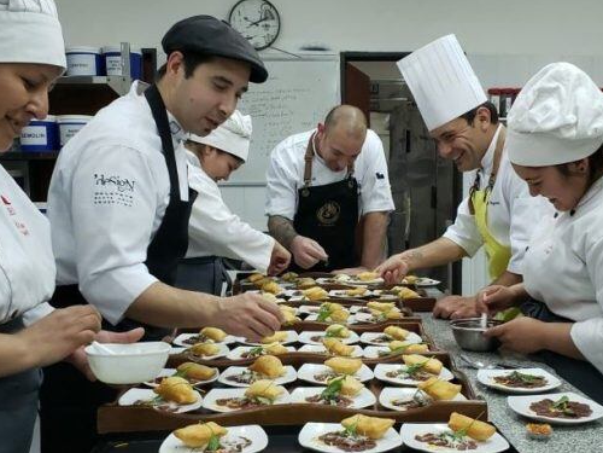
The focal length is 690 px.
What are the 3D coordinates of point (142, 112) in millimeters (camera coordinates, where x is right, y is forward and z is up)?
(-421, 1847, 301)

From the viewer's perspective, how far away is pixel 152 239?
188 centimetres

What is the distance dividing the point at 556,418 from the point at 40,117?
3.78 feet

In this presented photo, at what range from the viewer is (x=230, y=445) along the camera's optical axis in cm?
125

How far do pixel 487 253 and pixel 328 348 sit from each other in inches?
45.7

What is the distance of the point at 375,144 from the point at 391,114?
332 centimetres

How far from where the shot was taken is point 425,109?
107 inches

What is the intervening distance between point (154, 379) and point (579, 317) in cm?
112

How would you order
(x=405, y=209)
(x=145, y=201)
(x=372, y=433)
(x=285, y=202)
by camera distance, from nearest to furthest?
(x=372, y=433)
(x=145, y=201)
(x=285, y=202)
(x=405, y=209)

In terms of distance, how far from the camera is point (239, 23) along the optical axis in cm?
549

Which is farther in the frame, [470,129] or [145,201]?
[470,129]

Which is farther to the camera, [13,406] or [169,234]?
[169,234]

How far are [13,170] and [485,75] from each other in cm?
365

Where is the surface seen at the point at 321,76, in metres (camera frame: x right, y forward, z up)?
(0.16, 5.52, 1.19)

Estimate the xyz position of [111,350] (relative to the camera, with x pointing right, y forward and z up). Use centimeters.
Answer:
(-39, 143, -26)

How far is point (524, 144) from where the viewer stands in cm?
190

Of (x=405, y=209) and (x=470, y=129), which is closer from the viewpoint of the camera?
(x=470, y=129)

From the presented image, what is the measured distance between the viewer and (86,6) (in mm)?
5444

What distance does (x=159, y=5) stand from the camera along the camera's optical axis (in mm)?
5486

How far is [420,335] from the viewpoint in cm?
205

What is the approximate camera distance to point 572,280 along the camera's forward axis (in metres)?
1.86

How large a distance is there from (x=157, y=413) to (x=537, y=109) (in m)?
1.26

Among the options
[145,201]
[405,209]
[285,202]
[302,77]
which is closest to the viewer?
[145,201]
